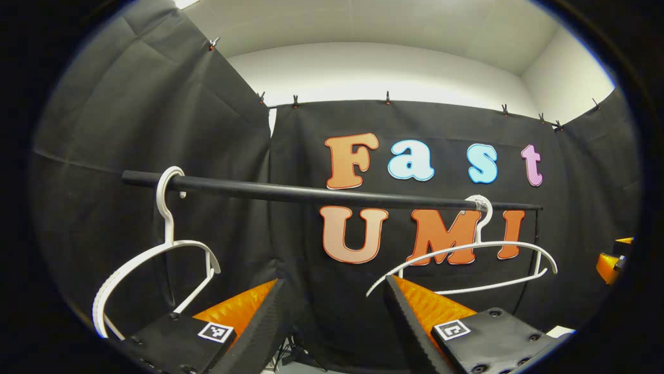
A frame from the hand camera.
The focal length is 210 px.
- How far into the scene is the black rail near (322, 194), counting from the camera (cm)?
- Somewhere near 24.1 centimeters.
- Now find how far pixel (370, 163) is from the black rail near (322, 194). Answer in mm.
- Approximately 854 millimeters.
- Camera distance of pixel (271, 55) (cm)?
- The camera is 171.4 centimeters from pixel (271, 55).
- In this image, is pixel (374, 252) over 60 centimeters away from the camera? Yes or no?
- Yes.
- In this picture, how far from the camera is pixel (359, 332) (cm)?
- It's roughly 83.4 centimeters from the lens.
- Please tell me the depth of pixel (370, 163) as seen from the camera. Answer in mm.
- Approximately 1055 millimeters.
